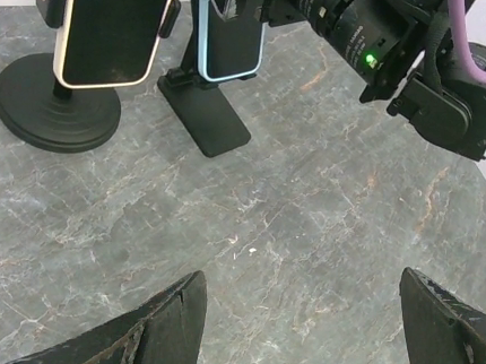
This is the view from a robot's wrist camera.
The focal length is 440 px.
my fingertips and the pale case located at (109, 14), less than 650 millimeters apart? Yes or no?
yes
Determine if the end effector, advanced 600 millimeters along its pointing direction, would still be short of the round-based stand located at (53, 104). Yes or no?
no
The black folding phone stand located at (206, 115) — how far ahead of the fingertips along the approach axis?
approximately 359 millimeters
